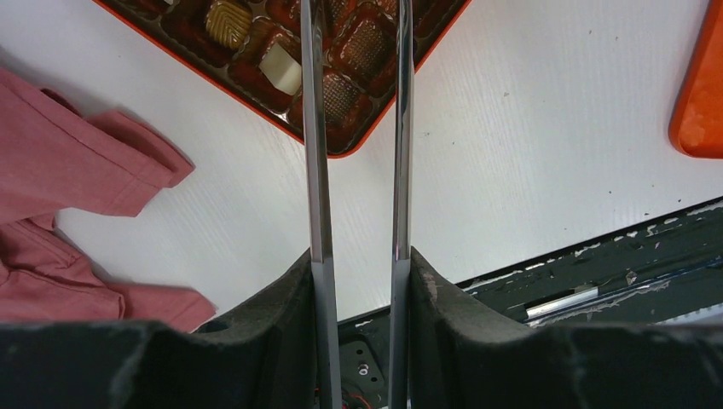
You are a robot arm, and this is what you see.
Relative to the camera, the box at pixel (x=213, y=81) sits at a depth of 21 cm.
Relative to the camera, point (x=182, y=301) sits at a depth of 33 cm.
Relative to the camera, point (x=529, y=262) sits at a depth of 34 cm.
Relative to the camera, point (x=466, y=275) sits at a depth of 34 cm.
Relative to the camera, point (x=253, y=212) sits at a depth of 31 cm.
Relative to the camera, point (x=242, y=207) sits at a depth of 31 cm.
